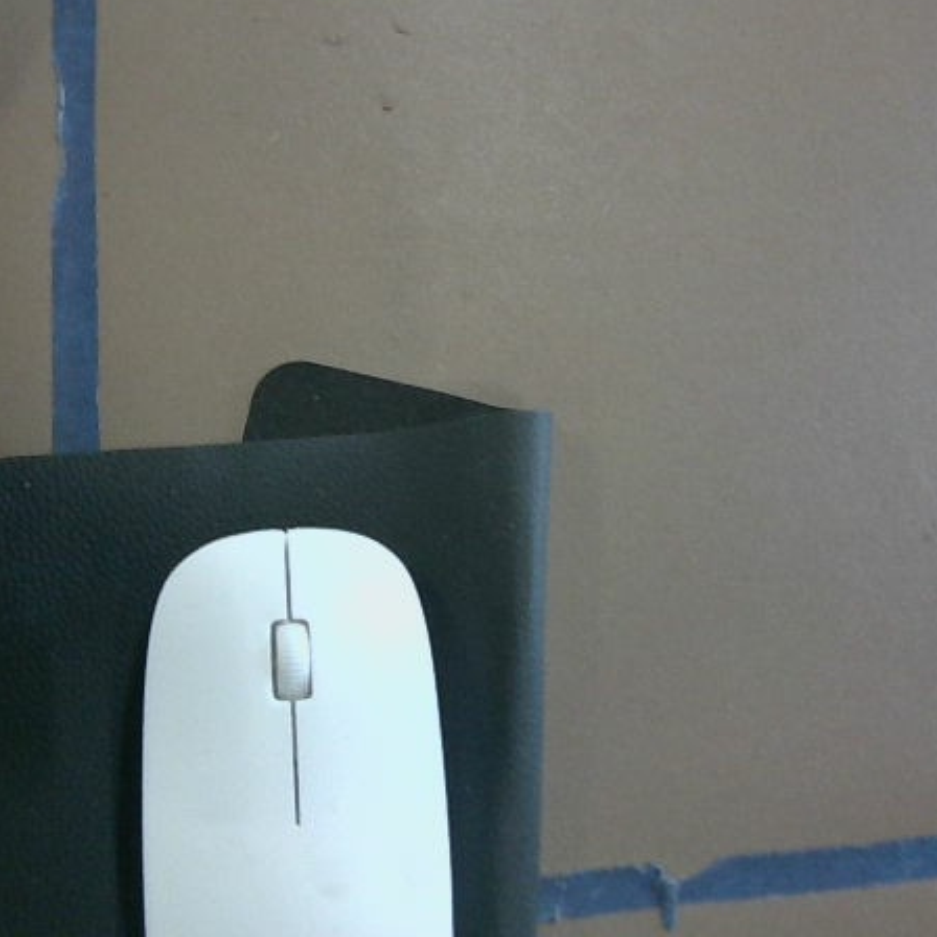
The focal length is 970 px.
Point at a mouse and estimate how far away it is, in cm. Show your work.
Position in the image: (291, 739)
Edge pixels: (143, 733), (440, 733)
Apparent size = 440 − 143 = 297 px
Physical size ≈ 5.9 cm
Depth = focal length × physical size / apparent size = 970 × 5.9 / 297 = 19.3 cm
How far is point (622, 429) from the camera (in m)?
0.233
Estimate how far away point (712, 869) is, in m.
0.218
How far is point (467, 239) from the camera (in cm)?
23.5
